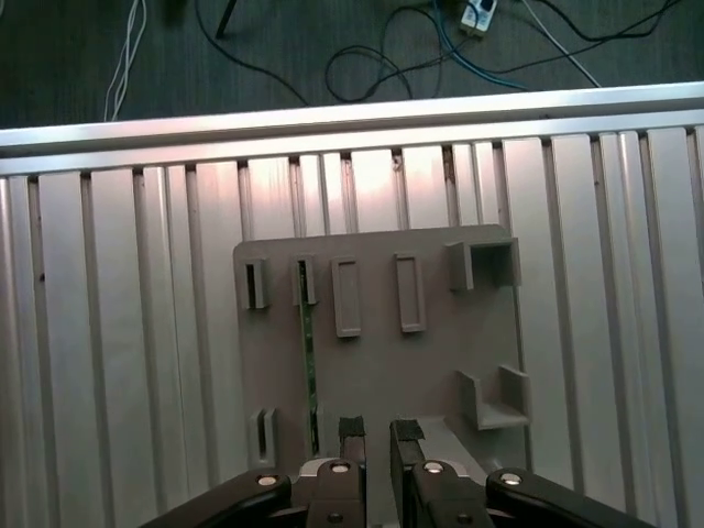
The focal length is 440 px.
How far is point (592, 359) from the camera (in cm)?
33.7
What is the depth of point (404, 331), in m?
0.315
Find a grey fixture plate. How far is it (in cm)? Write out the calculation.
Position in the image: (416, 334)
Edges: (244, 387), (518, 367)
Size in the image = √((518 − 244)² + (387 − 367)²) = 275 px
Real size ≈ 20.6 cm
Distance = focal length × real size ÷ size in the image = 440 × 20.6 ÷ 275 = 33.0 cm
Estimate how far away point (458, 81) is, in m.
1.202
